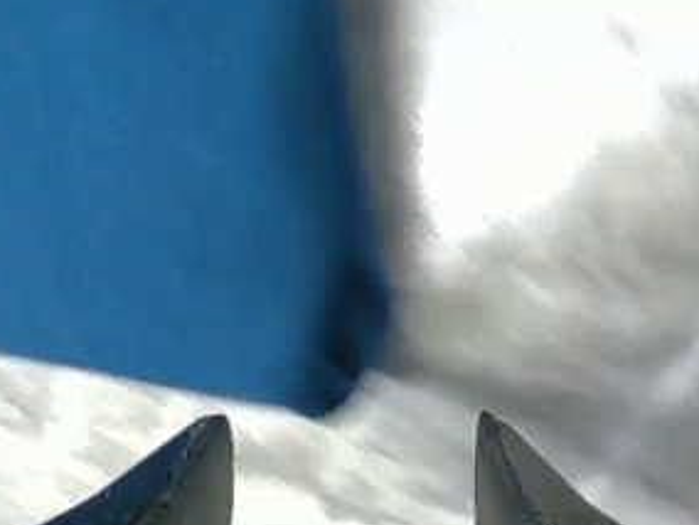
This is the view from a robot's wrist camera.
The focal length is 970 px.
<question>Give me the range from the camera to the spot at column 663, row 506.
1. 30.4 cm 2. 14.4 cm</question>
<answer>2.</answer>
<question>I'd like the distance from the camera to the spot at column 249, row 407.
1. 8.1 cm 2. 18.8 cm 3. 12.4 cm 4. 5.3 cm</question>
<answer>2.</answer>
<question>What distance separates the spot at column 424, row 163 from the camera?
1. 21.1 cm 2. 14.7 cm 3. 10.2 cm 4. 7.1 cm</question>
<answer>2.</answer>
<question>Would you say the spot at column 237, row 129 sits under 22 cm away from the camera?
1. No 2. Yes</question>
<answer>2.</answer>
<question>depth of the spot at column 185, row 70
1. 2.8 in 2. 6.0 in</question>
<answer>2.</answer>
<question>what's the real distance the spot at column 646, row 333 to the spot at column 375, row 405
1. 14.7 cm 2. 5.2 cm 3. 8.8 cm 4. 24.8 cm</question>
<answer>2.</answer>
